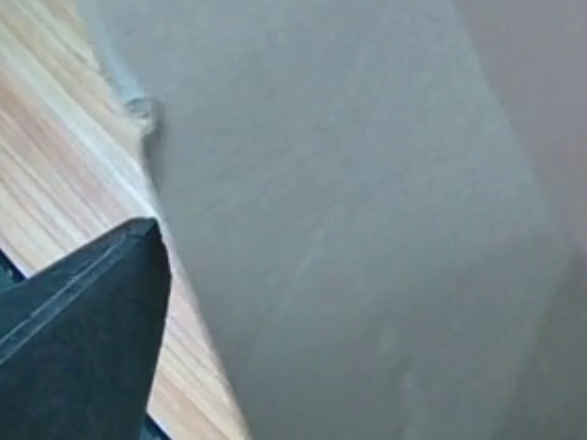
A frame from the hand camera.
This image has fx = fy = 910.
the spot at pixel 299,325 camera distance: 15 cm
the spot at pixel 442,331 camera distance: 15 cm
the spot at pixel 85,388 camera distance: 11 cm
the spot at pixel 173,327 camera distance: 38 cm
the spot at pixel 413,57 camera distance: 15 cm
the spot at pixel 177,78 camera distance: 15 cm
